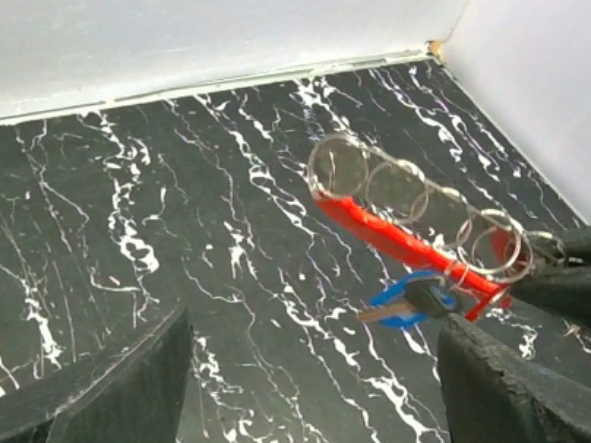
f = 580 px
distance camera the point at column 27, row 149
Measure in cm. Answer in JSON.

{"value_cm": 54.5}

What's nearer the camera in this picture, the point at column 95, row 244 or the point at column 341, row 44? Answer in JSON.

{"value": "point at column 95, row 244"}

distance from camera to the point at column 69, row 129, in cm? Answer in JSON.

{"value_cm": 57.6}

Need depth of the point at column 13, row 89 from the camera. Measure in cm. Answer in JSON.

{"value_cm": 56.7}

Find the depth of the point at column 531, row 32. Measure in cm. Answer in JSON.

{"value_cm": 78.2}

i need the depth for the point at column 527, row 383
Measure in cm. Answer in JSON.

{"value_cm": 9.2}

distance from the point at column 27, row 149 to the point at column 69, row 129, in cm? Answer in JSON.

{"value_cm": 4.8}

